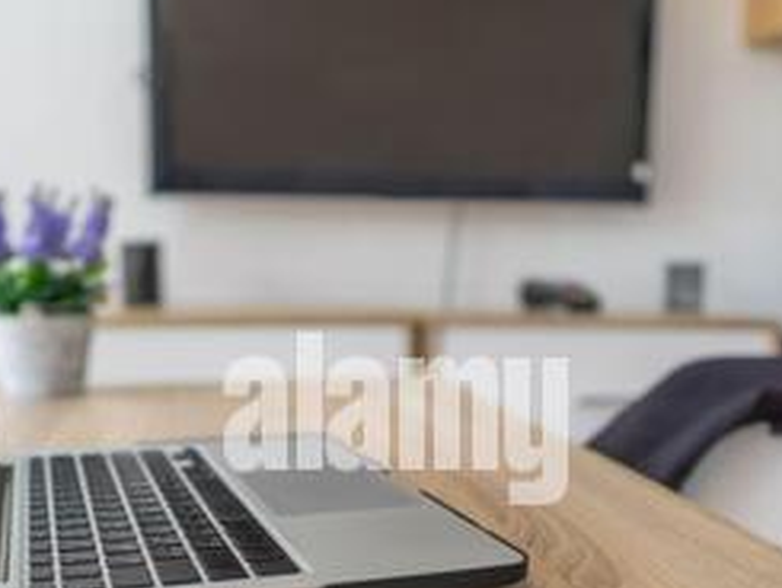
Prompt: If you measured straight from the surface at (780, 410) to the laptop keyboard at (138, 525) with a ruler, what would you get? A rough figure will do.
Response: 31 centimetres

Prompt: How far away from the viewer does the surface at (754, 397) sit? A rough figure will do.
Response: 76 centimetres

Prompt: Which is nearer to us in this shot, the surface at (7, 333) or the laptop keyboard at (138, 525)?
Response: the laptop keyboard at (138, 525)

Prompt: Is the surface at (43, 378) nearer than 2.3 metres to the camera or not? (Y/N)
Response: Y

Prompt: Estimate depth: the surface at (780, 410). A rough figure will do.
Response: 76 centimetres

